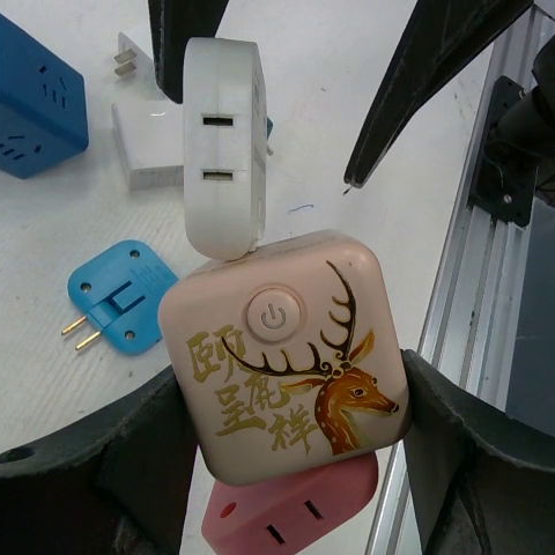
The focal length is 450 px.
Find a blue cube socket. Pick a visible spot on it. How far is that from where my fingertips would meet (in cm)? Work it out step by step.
Where the fingertips would meet: pixel (305, 355), depth ≈ 14.8 cm
Blue cube socket: pixel (17, 97), depth ≈ 23.6 cm
Ahead = object depth - fingertip depth = 23.6 - 14.8 = 8.8 cm
Right of the fingertips ≈ -15.7 cm
Down from the fingertips ≈ -12.2 cm
Total distance = √(ahead² + right² + down²) = √(8.8² + (-15.7)² + (-12.2)²) = 21.7 cm
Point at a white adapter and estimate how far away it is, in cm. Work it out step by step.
Pixel: (223, 75)
Opposite edges: (224, 39), (224, 259)
Size in pixels = 259 - 39 = 220 px
Physical size ≈ 5.3 cm
Distance = focal length · physical size / size in pixels = 450 · 5.3 / 220 = 10.8 cm
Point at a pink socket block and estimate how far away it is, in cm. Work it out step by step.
Pixel: (278, 515)
Opposite edges: (201, 528), (373, 495)
Size in pixels = √((373 - 201)² + (528 - 495)²) = 175 px
Physical size ≈ 5.0 cm
Distance = focal length · physical size / size in pixels = 450 · 5.0 / 175 = 12.9 cm
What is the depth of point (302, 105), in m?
0.41
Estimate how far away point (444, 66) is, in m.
0.13
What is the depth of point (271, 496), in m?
0.12
